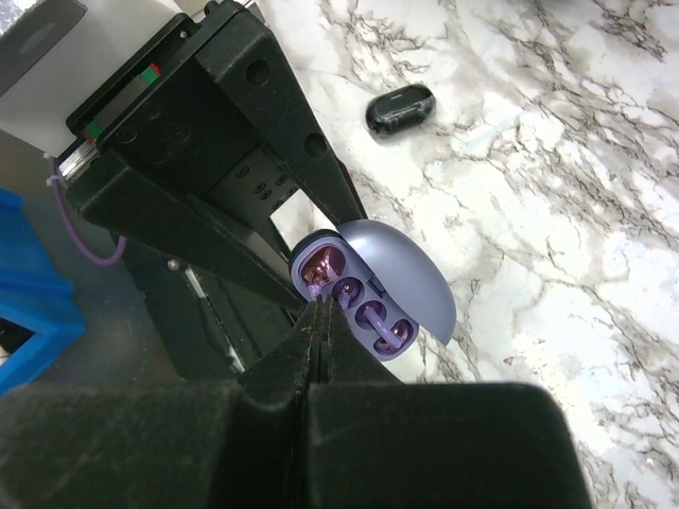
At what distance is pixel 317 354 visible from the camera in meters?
0.095

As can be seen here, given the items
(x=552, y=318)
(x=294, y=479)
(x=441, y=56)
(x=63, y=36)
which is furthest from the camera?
(x=441, y=56)

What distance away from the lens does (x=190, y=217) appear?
136mm

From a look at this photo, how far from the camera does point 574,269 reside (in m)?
0.351

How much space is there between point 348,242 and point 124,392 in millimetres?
114

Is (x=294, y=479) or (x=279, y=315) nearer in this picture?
(x=294, y=479)

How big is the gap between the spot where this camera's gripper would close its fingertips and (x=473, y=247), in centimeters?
25.7

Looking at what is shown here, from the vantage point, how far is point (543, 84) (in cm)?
38.6

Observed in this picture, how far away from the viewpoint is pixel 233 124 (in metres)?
0.147

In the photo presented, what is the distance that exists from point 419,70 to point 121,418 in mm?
443

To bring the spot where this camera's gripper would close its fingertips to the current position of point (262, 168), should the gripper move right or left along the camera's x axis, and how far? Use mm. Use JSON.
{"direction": "left", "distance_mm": 28}

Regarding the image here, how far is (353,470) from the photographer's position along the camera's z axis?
0.030 meters

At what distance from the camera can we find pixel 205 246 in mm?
144

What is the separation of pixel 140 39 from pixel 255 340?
1.040ft

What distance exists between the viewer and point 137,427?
0.104ft

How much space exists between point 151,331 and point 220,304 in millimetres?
81

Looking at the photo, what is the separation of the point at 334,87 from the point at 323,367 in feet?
1.312

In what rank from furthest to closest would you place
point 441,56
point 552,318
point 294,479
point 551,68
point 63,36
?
point 441,56, point 551,68, point 552,318, point 63,36, point 294,479

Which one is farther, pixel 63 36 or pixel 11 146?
pixel 11 146

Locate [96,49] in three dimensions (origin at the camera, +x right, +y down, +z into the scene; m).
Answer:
(-0.068, -0.057, 0.113)

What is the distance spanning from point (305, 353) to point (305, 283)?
0.063 meters

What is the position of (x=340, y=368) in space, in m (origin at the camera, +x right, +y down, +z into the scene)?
(0.000, 0.023, 0.086)

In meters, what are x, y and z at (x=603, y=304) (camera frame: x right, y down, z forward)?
(0.216, 0.040, 0.341)

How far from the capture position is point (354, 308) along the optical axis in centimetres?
16.1

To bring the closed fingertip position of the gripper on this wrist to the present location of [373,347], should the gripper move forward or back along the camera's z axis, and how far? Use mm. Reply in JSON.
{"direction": "forward", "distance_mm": 22}

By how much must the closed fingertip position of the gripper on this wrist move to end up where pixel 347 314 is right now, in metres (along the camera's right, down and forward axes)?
(0.008, 0.003, 0.012)

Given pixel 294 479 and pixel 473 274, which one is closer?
pixel 294 479
